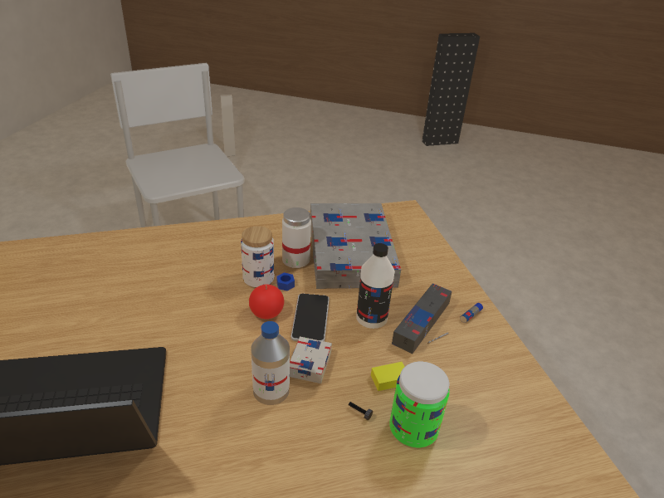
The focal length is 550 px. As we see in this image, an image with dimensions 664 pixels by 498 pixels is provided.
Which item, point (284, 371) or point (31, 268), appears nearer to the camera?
point (284, 371)

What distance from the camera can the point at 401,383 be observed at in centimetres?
89.4

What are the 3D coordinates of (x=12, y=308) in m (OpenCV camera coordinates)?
(-0.687, 0.127, 1.171)

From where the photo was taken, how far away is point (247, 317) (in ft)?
3.89

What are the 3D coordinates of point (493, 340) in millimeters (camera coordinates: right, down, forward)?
(345, 196, 1166)

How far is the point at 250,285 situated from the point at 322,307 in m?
0.18

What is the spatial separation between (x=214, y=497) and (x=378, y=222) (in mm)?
790

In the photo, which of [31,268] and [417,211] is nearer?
[31,268]

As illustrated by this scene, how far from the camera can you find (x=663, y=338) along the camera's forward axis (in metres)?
2.39

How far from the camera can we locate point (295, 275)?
1.31 m

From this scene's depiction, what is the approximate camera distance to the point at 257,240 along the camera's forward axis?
119.6 cm

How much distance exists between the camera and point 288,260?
131.7 cm

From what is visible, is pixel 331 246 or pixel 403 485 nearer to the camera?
pixel 403 485

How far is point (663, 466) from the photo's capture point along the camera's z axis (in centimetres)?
187.3

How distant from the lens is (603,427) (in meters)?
1.99

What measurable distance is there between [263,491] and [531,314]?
1.90 metres

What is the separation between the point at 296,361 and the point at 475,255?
1958 mm
